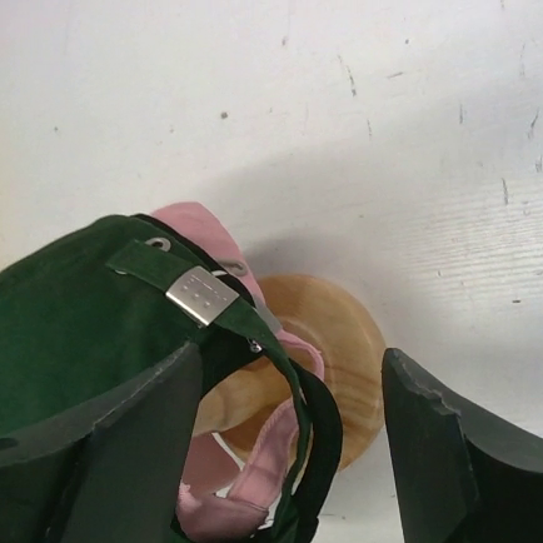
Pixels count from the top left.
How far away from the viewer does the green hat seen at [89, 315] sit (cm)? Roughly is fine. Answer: around 17 centimeters
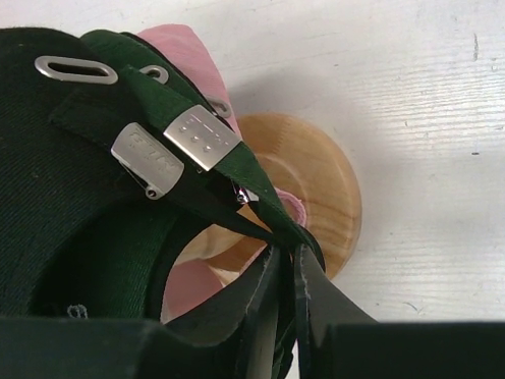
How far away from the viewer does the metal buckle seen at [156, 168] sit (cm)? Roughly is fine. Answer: around 14 centimeters
